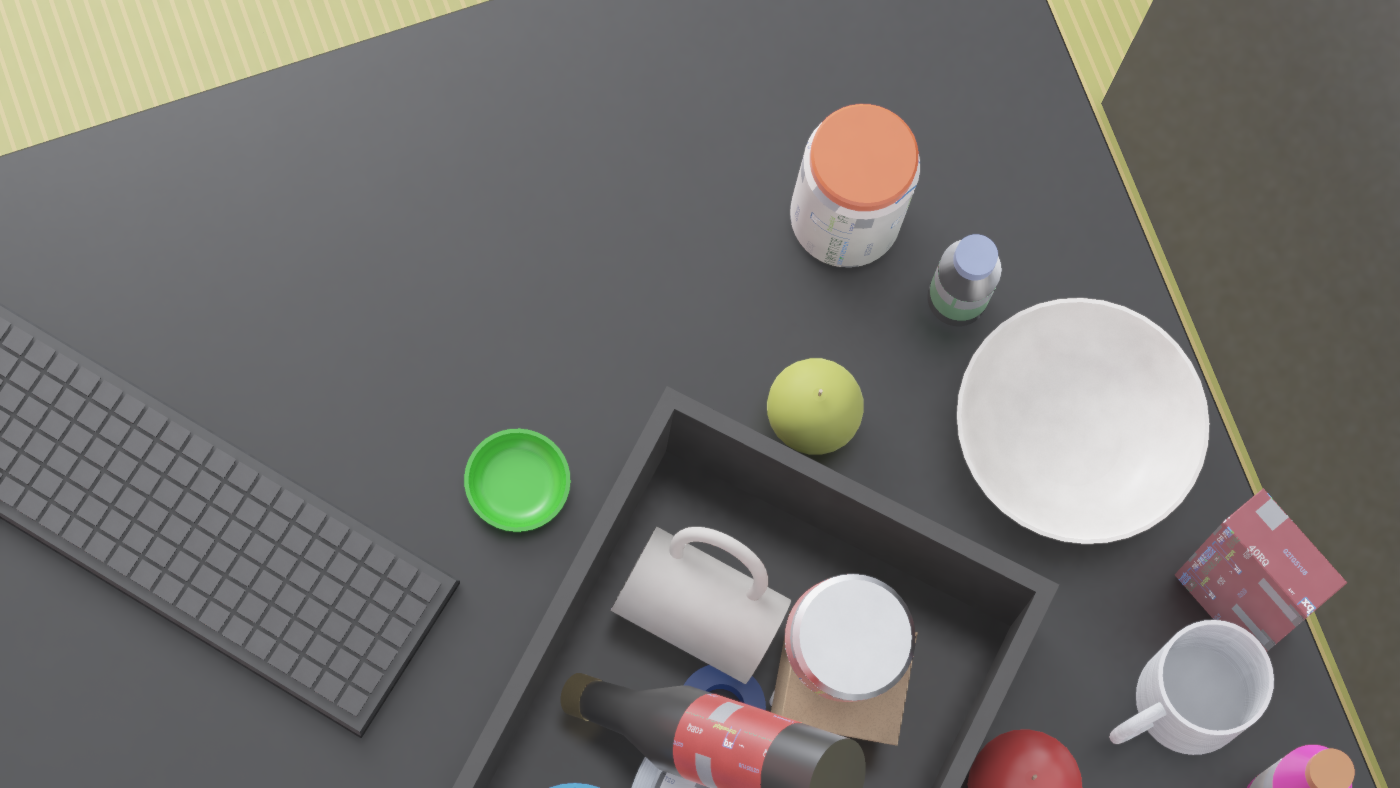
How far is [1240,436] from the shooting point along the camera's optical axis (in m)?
3.283

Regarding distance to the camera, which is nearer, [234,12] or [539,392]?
[539,392]

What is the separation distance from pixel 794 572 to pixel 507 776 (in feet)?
0.822

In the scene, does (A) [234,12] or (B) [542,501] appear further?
(A) [234,12]

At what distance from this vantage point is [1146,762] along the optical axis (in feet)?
7.730

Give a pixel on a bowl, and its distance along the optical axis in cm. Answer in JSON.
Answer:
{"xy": [517, 480], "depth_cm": 237.9}

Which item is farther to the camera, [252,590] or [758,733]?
[252,590]

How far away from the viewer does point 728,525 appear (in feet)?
7.811

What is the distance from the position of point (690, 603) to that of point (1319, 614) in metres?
1.126

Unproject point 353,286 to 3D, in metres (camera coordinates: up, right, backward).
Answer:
(0.078, -0.251, -2.415)

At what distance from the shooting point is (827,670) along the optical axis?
2.234 metres

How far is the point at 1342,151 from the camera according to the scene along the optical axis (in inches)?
108.61

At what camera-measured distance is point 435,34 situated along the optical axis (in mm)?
2470

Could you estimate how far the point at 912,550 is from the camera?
2.316 metres

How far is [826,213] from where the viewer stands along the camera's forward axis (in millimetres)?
2340

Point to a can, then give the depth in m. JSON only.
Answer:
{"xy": [850, 638], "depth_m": 2.240}

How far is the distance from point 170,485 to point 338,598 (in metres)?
0.144

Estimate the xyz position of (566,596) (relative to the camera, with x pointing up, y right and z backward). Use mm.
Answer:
(-136, -90, -2241)

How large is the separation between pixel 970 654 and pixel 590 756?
0.280 meters
